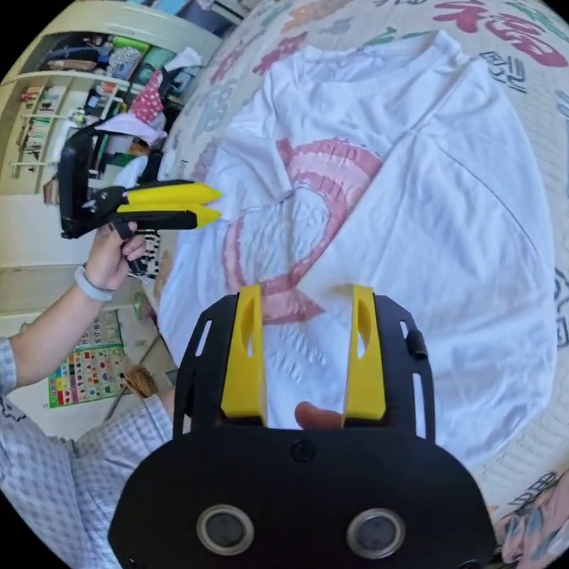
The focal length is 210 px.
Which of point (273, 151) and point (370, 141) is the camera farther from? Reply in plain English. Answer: Point (273, 151).
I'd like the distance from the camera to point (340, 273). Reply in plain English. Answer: 7.0 inches or so.
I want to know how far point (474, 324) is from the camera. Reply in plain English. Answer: That's 4.2 inches.
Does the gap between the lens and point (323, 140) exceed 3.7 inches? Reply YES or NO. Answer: YES
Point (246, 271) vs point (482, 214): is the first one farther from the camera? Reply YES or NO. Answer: YES
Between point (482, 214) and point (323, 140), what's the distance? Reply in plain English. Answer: Roughly 6.5 inches in a straight line.
